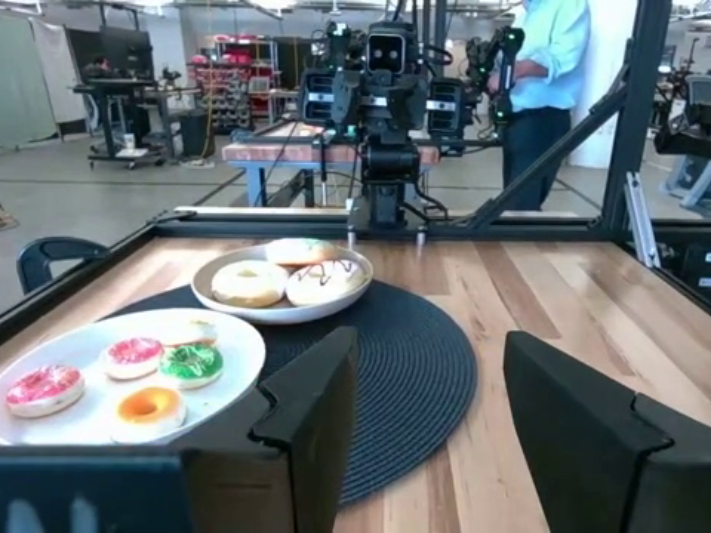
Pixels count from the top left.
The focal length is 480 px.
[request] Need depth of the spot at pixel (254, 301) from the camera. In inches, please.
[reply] 20.2
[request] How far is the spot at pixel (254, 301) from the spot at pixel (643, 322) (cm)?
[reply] 41.4
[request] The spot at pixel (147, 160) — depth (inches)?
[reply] 192.1
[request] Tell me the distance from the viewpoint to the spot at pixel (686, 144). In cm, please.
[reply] 83.8
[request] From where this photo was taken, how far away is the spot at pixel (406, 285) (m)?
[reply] 0.590
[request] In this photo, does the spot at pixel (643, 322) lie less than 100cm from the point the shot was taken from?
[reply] Yes
